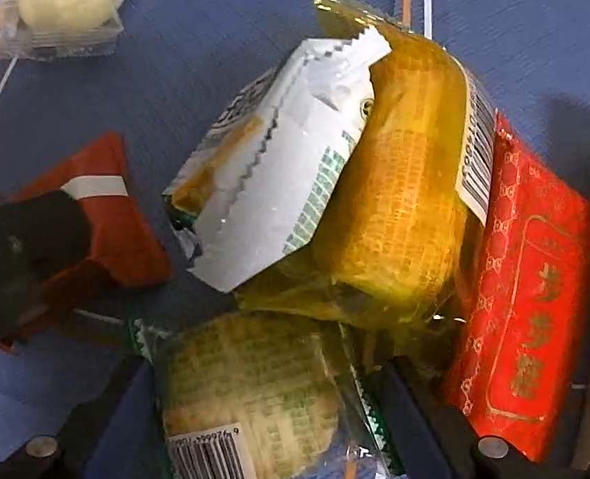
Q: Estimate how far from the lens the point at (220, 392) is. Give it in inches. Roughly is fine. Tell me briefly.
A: Measured from the camera, the point at (220, 392) is 4in away.
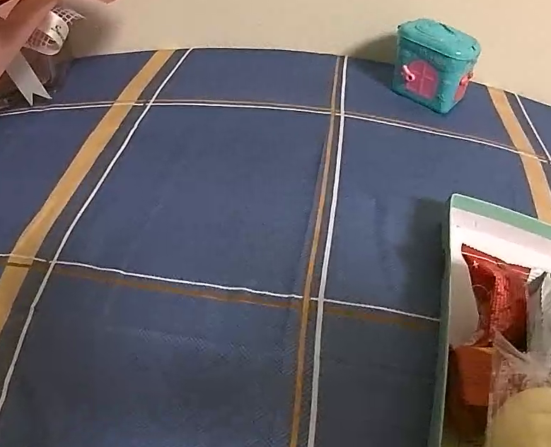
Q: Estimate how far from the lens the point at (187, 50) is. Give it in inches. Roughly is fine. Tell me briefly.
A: Measured from the camera, the point at (187, 50) is 22in away.
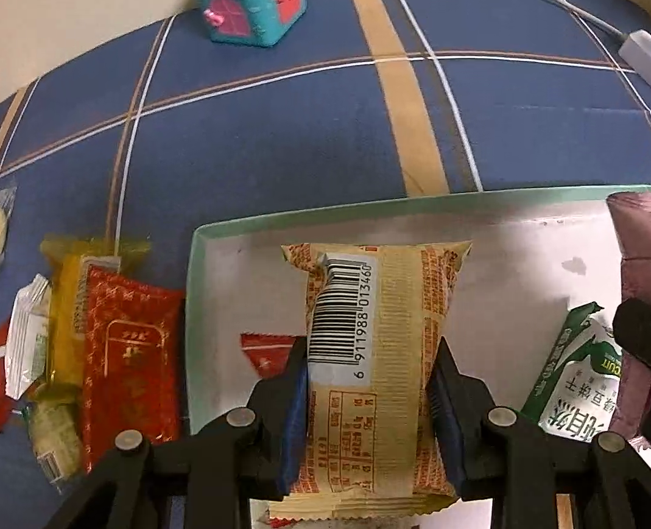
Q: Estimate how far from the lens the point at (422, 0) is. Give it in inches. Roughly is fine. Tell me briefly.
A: Measured from the camera, the point at (422, 0) is 11in away.
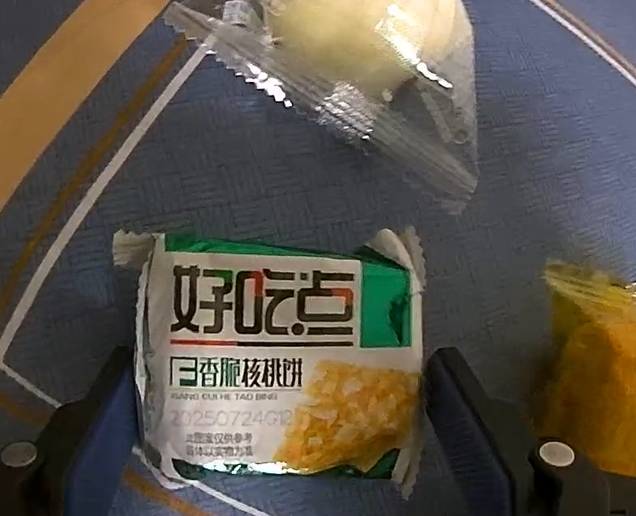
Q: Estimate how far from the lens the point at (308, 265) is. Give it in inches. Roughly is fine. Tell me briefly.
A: Measured from the camera, the point at (308, 265) is 4in away.
